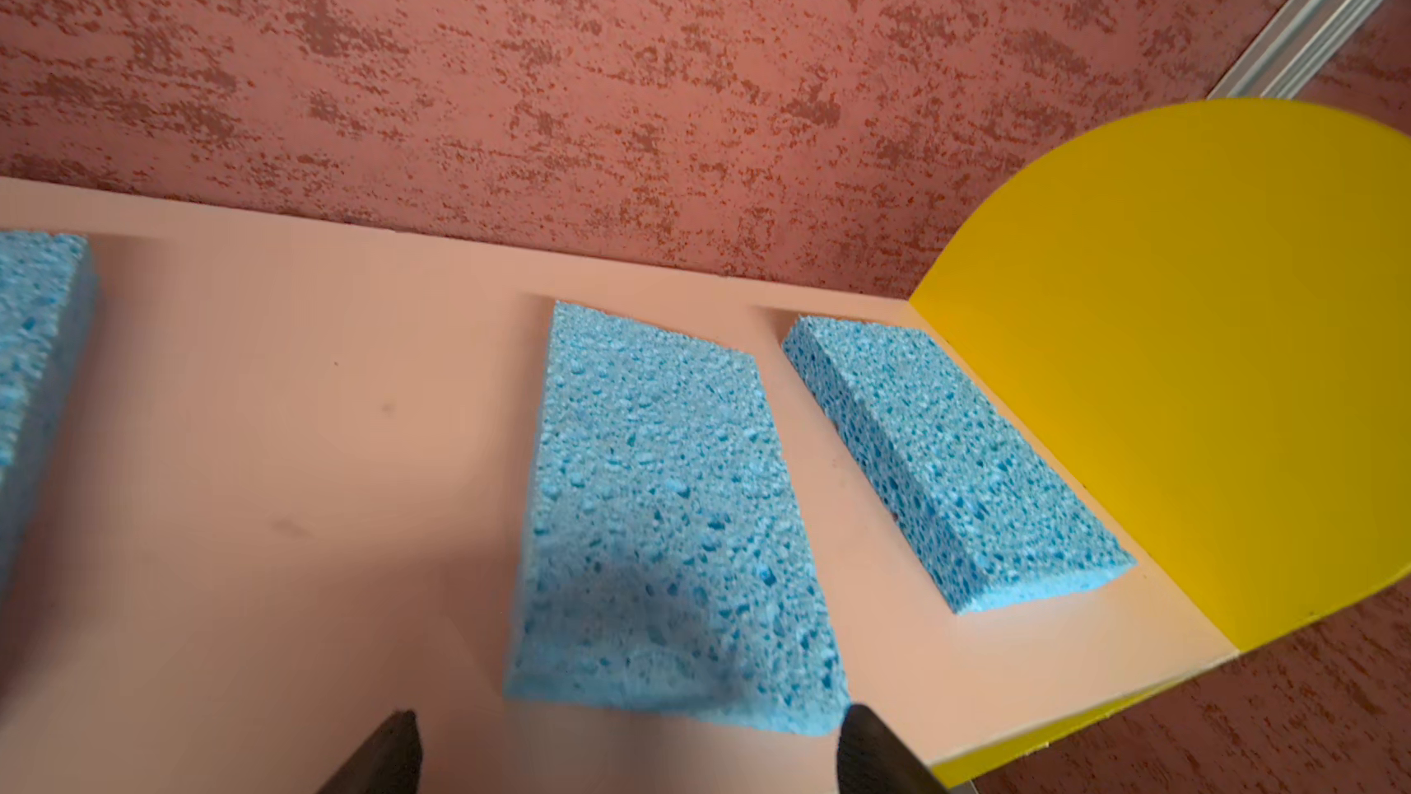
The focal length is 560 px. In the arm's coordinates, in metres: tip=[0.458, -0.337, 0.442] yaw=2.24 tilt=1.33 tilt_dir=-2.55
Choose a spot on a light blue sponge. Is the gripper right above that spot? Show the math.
Light blue sponge: at (669, 605)
Going straight down, the gripper lands at: (591, 788)
Error right in the picture ≈ 0.013 m
Error up in the picture ≈ 0.031 m
Picture right, in the arm's axes = (cos(yaw), sin(yaw)) = (cos(2.24), sin(2.24)) = (-0.620, 0.784)
Picture up, in the arm's axes = (-sin(yaw), cos(yaw)) = (-0.784, -0.620)
Move = error right × picture right + error up × picture up = 0.013 × (-0.620, 0.784) + 0.031 × (-0.784, -0.620) = (-0.032, -0.009) m
New position = tip + move = (0.458, -0.337) + (-0.032, -0.009) = (0.426, -0.346) m
Distance to move = √((-0.032)² + (-0.009)²) = 0.033 m
Lined up (within 0.02 m)? 0.033 ≥ 0.02, so no
